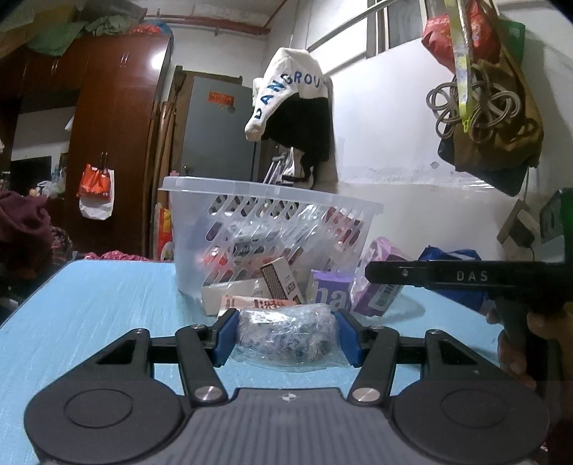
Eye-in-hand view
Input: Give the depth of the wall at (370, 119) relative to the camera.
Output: 108.5 centimeters
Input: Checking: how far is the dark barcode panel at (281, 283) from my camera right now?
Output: 26.6 centimeters
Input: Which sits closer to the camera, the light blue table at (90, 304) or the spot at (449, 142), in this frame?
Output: the light blue table at (90, 304)
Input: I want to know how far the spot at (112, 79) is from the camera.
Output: 160.6 centimeters
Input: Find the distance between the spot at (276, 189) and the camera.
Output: 26.2 centimeters
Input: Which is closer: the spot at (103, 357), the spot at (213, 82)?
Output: the spot at (103, 357)
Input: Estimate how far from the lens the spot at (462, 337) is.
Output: 24.8 centimeters
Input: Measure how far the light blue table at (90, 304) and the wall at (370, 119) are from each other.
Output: 125.3 centimeters
